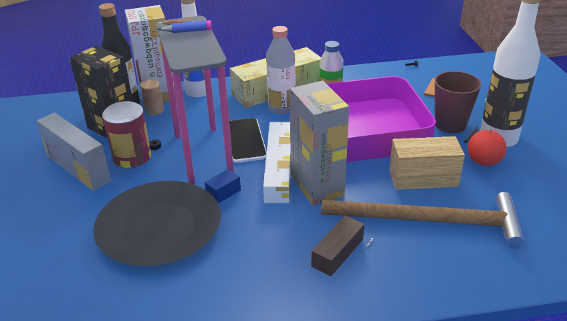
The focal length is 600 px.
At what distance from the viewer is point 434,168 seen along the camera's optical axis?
3.440 feet

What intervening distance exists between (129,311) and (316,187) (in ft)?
1.196

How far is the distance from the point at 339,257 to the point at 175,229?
0.282 m

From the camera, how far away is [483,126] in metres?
1.182

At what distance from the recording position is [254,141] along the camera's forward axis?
3.910 feet

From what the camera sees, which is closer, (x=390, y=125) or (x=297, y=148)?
(x=297, y=148)

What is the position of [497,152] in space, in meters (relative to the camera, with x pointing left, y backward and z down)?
(-0.389, -1.085, -0.014)

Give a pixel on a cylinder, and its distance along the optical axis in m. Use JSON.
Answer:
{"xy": [152, 97], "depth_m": 1.267}

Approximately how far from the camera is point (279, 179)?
1043 mm

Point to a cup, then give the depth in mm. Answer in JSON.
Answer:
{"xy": [453, 103], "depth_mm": 1163}

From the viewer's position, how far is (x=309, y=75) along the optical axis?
1.353 meters

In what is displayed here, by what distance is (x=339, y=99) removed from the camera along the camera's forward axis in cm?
96.6

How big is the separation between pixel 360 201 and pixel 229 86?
0.495 meters

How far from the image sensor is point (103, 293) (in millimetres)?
892

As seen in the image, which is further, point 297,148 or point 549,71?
point 549,71

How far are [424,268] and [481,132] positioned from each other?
325 mm

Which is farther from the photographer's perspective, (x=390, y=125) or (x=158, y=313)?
(x=390, y=125)

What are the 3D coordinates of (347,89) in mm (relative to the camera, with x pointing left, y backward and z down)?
(-139, -1293, -155)

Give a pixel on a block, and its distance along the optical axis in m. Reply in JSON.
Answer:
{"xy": [337, 245], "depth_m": 0.914}

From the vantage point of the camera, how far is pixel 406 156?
40.76 inches
